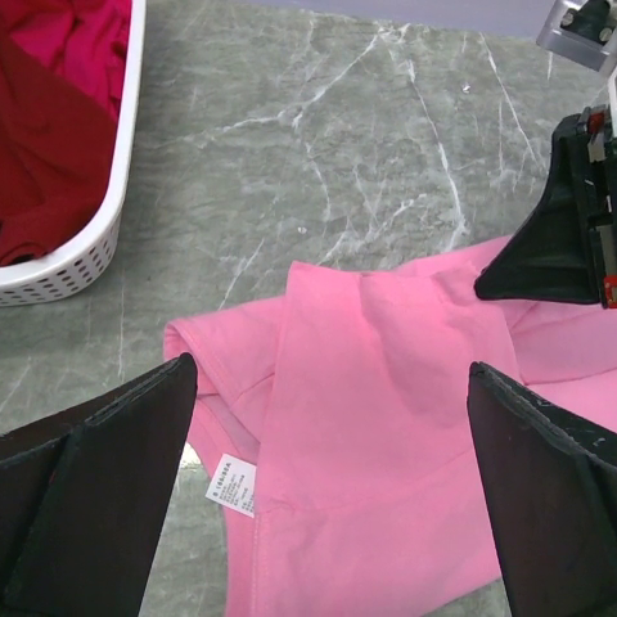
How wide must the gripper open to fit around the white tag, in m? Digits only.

0.029

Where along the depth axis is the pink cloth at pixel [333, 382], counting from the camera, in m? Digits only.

0.368

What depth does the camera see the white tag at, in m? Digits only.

0.332

